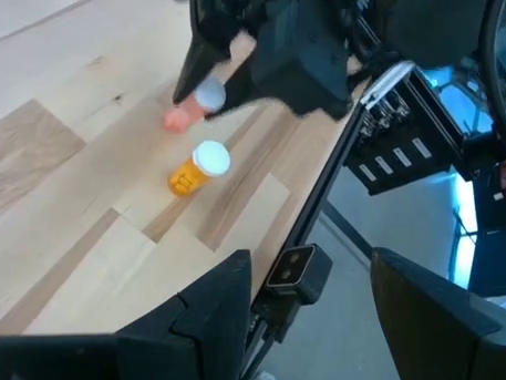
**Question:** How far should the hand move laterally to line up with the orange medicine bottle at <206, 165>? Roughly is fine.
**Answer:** 6 cm left.

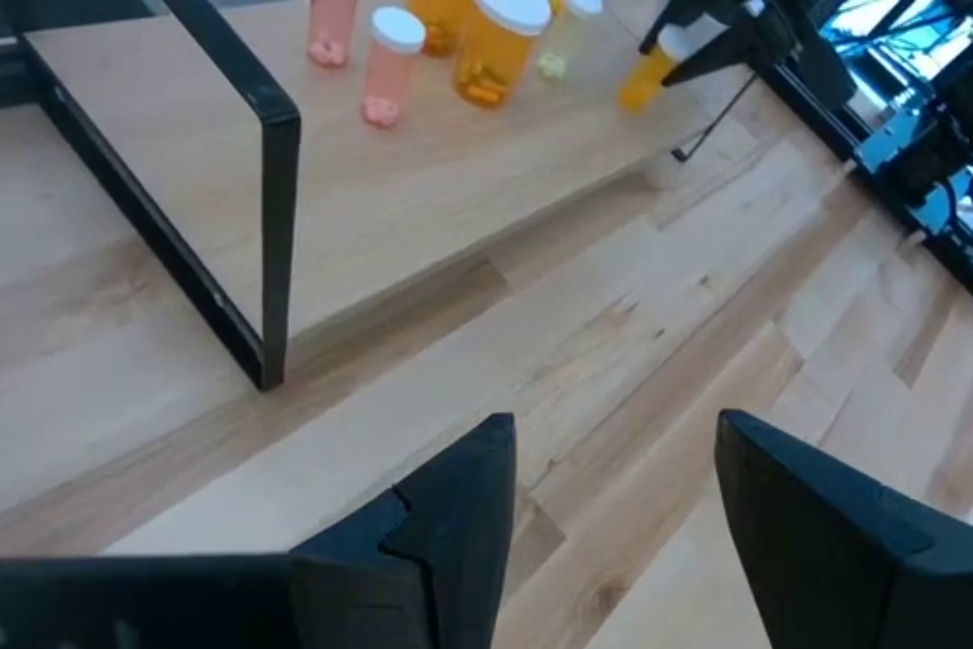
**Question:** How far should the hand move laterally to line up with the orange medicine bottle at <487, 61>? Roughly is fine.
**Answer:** 6 cm left.

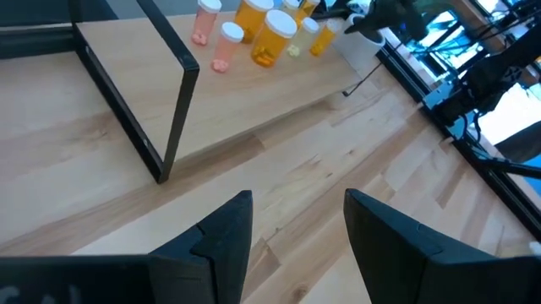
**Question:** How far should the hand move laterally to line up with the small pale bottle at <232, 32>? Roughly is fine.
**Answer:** 6 cm left.

